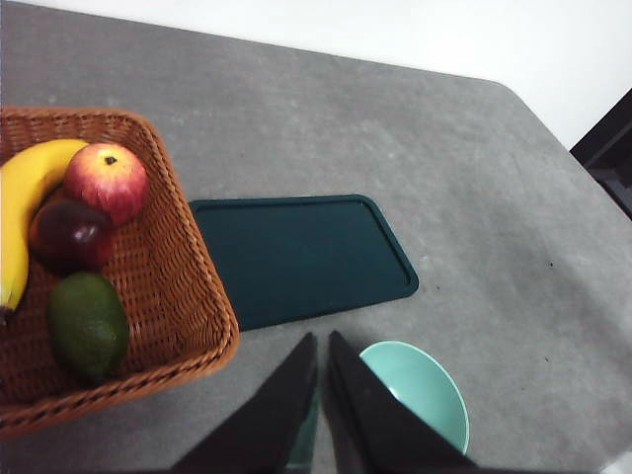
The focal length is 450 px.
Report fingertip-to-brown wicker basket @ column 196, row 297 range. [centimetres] 28.8
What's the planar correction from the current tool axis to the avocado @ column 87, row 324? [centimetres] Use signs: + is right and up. [-17.1, -10.1]
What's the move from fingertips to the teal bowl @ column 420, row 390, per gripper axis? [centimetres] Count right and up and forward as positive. [9.5, -22.8, 26.0]
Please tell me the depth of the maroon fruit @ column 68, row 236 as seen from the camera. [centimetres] 35.6
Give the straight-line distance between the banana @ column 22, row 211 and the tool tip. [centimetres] 35.5
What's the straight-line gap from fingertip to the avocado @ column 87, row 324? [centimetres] 26.6
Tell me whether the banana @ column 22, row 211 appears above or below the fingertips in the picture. above
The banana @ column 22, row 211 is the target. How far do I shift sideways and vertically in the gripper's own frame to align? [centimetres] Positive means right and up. [-24.9, -3.9]
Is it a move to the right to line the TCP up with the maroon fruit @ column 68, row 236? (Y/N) N
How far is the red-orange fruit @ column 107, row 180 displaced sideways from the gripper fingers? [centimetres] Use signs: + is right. -18.8
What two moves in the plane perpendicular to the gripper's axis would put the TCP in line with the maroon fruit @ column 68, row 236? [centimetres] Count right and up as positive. [-20.2, -5.3]
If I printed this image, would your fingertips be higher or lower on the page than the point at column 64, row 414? higher
